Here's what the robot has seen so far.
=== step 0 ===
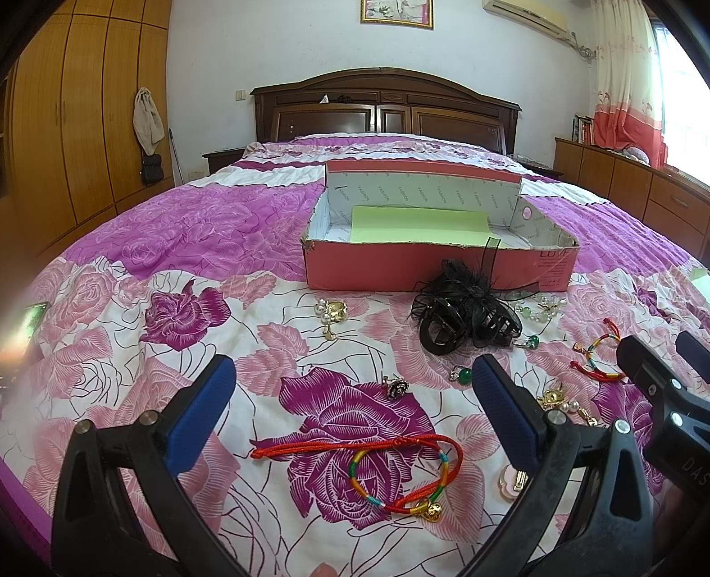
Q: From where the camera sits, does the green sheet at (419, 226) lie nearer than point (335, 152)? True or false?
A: True
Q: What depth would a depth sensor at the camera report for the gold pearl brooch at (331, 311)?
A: About 20.9 centimetres
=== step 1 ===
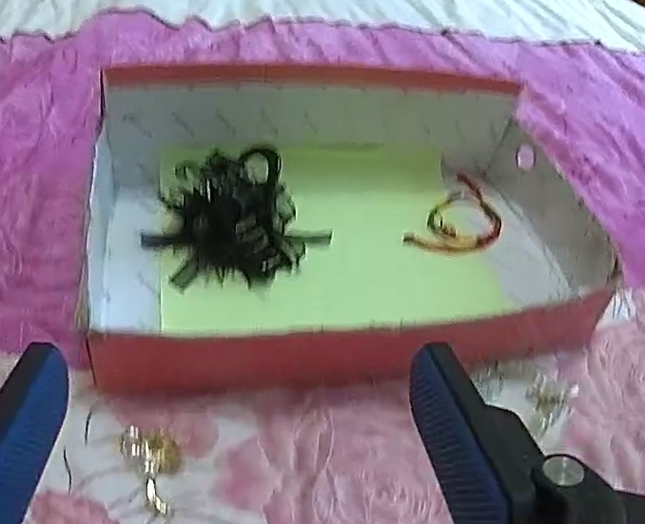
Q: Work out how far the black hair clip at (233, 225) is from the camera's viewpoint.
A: About 30.9 centimetres
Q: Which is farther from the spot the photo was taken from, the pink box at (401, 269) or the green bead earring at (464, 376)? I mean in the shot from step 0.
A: The pink box
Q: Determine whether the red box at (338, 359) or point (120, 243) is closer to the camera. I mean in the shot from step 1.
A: The red box at (338, 359)
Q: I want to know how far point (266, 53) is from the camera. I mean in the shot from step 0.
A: About 142.5 centimetres
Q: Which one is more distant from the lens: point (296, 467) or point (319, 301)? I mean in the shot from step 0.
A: Point (319, 301)
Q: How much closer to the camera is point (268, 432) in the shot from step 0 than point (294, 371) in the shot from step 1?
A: 13.0 centimetres
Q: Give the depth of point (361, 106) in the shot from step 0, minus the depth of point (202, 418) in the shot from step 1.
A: 137.9 centimetres
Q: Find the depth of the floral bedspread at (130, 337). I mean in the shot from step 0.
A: About 16.5 centimetres
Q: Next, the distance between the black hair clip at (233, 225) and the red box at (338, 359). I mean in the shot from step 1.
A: About 10.0 centimetres
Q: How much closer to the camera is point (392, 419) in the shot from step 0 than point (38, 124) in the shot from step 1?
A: 22.9 centimetres
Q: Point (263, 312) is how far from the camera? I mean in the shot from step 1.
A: About 29.6 centimetres
